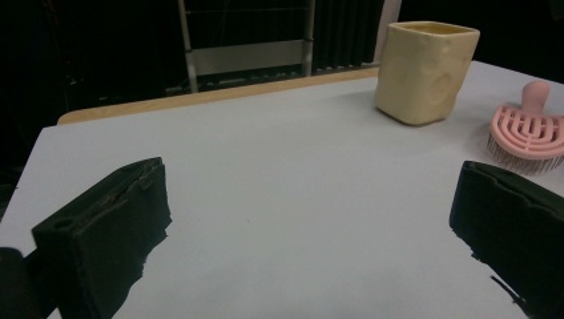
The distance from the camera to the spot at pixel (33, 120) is 113.9 centimetres.
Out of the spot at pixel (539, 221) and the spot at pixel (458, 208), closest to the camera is the spot at pixel (539, 221).
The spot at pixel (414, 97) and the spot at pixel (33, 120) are 139.6 centimetres apart.
